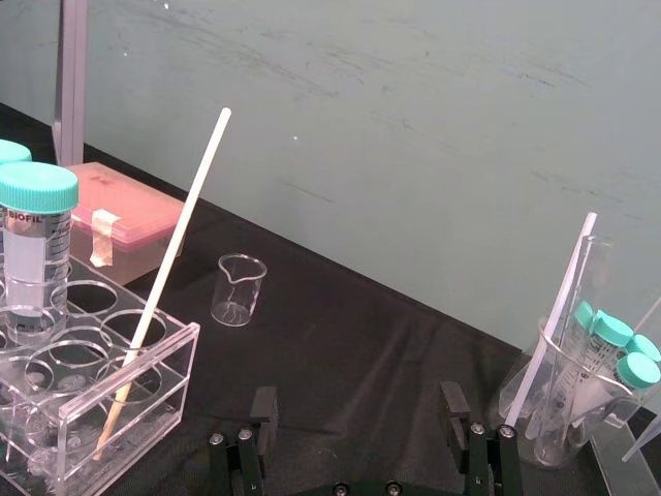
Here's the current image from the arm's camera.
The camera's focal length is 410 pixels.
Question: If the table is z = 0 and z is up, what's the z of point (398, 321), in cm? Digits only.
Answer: 0.0

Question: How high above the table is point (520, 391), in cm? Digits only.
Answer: 4.0

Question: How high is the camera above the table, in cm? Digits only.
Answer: 22.7

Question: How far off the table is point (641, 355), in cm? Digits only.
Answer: 11.3

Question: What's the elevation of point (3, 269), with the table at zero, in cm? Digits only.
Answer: 7.5

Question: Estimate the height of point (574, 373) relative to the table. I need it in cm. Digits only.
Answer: 8.1

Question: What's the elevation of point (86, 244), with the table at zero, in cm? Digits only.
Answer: 2.8

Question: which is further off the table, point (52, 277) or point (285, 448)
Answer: point (52, 277)

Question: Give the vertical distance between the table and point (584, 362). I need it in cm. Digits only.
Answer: 9.0

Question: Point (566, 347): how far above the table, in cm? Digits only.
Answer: 9.2

